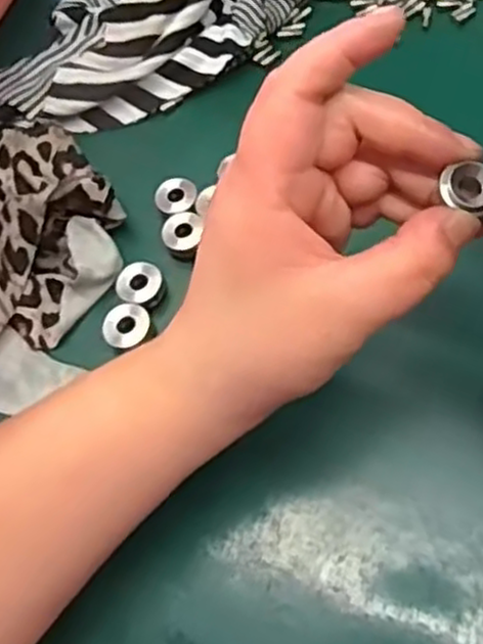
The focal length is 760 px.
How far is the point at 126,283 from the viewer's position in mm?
347

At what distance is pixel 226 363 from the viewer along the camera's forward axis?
0.817 ft

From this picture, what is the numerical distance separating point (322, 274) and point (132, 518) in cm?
10.9

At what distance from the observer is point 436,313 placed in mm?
369

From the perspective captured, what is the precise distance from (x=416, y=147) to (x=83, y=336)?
18.2 centimetres

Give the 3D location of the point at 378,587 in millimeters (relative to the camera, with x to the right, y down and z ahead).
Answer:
(50, 91, 296)

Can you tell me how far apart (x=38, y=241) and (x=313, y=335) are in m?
0.17

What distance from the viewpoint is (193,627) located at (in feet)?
1.00

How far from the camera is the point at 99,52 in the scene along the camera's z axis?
40.9cm

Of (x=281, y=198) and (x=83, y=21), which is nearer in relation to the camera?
(x=281, y=198)

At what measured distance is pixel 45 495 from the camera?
0.27 meters

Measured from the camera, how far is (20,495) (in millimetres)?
268

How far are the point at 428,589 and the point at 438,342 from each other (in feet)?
0.38

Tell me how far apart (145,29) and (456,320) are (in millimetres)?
224

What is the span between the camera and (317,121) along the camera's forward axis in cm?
22.8

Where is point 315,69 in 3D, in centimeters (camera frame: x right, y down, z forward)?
(2.2, -7.6, 22.0)

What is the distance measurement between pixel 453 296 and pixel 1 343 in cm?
20.6

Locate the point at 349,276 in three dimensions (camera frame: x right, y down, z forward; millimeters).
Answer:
(33, -15, 234)

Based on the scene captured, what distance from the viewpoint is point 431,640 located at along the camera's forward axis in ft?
0.94
